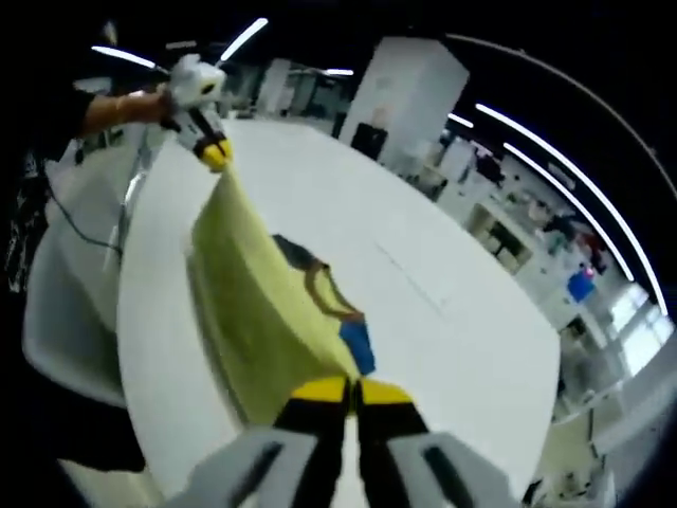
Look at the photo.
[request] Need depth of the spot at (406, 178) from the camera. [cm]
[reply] 289.4cm
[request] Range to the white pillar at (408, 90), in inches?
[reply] 77.4in
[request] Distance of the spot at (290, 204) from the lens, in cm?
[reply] 55.6cm
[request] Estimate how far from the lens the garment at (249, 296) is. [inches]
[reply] 6.3in
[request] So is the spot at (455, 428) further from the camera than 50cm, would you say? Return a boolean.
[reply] false
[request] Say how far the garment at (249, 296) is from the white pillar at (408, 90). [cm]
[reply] 303.7cm
